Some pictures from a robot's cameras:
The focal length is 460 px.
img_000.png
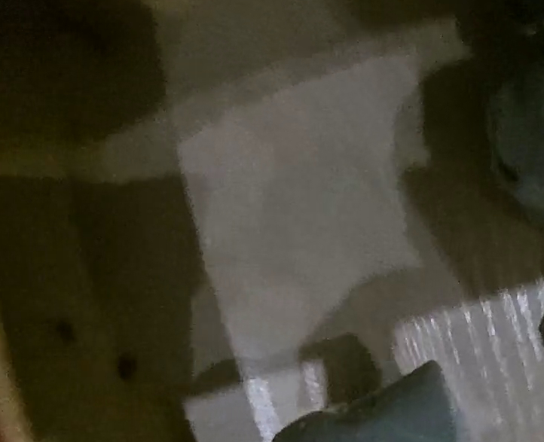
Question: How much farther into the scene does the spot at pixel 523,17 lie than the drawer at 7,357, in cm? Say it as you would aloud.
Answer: Five centimetres.

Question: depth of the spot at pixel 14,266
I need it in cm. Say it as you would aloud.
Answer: Ten centimetres.

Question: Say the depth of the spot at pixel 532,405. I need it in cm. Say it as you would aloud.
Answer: Eleven centimetres.

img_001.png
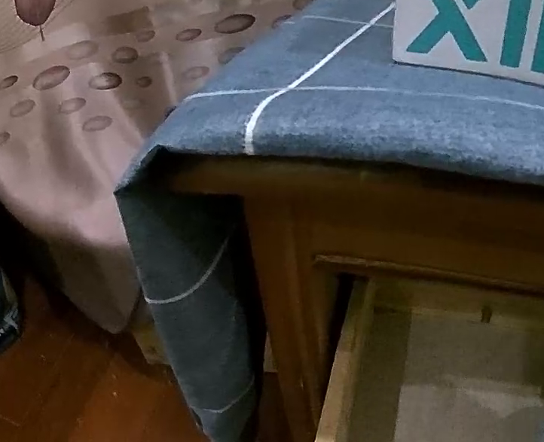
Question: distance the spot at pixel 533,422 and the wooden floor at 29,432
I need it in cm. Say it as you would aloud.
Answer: Sixty-eight centimetres.

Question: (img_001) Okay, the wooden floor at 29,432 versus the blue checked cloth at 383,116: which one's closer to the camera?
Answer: The blue checked cloth.

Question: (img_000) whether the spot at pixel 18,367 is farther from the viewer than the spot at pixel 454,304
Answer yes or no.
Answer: No.

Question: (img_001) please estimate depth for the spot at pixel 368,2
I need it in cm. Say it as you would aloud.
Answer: Twenty-nine centimetres.

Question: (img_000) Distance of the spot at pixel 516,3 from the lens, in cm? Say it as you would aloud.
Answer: Fourteen centimetres.

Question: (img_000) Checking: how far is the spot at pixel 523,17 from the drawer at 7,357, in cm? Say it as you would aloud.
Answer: Eighteen centimetres.

